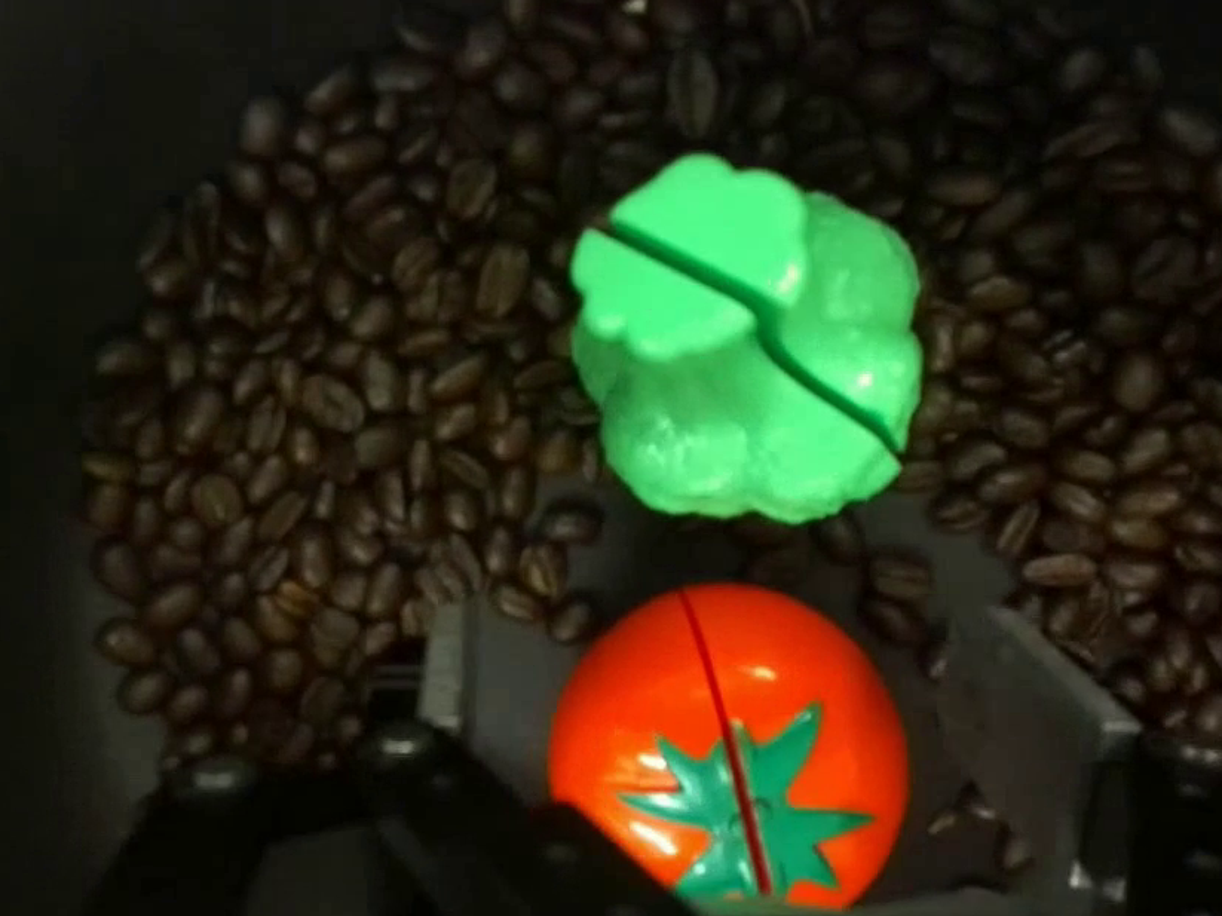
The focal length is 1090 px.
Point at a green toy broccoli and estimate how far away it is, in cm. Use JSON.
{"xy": [750, 284], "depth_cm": 13.1}
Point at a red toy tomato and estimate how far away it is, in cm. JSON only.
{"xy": [729, 737], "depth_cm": 16.7}
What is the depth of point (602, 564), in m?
0.21
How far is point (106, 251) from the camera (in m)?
0.17
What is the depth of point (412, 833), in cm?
10.4
